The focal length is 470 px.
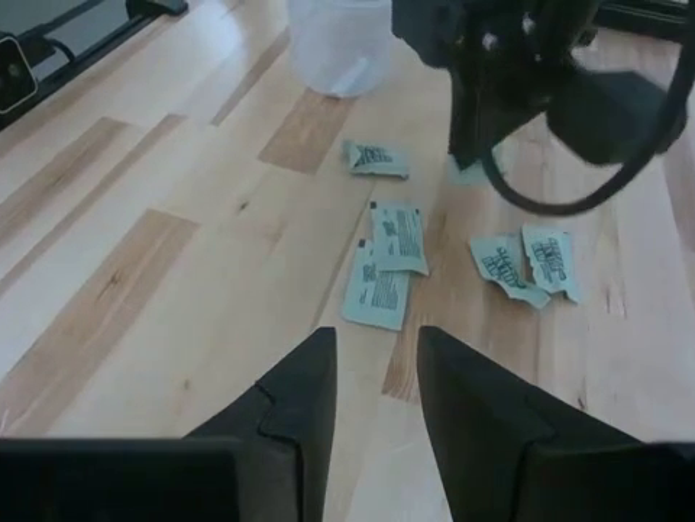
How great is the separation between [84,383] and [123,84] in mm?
276

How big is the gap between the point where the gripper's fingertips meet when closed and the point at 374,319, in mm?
158

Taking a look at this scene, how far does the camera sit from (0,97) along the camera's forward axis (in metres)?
0.330

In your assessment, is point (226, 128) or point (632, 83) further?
point (226, 128)

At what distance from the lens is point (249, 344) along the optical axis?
249 millimetres

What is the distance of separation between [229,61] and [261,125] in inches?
4.20

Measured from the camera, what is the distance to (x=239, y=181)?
0.331 metres

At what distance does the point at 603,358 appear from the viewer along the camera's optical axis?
0.878 feet

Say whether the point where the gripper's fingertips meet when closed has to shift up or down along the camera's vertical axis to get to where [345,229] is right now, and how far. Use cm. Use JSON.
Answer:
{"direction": "up", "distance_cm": 4.0}

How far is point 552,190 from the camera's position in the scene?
0.362 meters

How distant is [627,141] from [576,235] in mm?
136

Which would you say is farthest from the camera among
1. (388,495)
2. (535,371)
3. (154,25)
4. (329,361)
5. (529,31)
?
(154,25)

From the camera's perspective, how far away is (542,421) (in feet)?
0.211

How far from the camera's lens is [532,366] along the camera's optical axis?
25.9 cm

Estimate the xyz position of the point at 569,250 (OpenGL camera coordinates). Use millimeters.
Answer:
(149, 7, -319)

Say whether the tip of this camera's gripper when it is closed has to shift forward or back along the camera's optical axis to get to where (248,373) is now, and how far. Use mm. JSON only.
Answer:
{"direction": "forward", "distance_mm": 129}

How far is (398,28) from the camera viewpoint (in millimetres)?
241

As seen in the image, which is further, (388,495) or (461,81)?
(461,81)

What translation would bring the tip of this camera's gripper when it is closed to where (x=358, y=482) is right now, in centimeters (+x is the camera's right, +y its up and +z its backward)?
(-0.2, -8.0, -10.1)

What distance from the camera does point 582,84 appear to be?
21.6 cm

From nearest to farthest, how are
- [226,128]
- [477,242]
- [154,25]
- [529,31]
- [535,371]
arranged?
[529,31] → [535,371] → [477,242] → [226,128] → [154,25]

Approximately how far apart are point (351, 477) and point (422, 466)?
34mm

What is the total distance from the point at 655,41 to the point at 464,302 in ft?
1.630

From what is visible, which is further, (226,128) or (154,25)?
(154,25)

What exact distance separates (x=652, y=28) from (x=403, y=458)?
61.2 centimetres

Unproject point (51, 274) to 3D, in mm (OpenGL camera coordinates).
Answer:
(-170, -8, -263)

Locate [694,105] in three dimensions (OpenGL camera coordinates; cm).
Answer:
(34.5, 15.5, -47.5)
